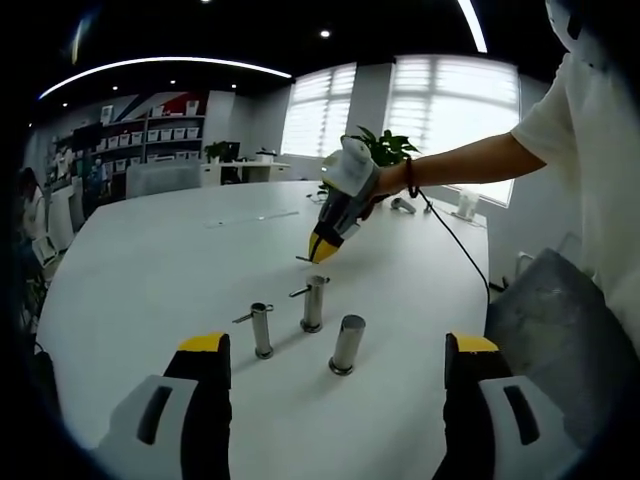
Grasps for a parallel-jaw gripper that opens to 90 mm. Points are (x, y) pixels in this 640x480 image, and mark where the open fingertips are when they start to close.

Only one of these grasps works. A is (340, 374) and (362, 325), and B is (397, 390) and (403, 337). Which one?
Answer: A

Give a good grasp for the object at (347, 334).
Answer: [[324, 339], [370, 351]]

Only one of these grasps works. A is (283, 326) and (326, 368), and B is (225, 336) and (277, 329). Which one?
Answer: B

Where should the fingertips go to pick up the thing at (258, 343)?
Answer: [[245, 313], [278, 353]]

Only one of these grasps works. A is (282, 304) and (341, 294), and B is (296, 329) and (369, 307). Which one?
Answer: A

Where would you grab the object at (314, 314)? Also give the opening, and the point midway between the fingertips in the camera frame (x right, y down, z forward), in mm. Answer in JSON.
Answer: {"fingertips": [[294, 302], [333, 306]], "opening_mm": 43, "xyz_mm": [-22, 65, 222]}

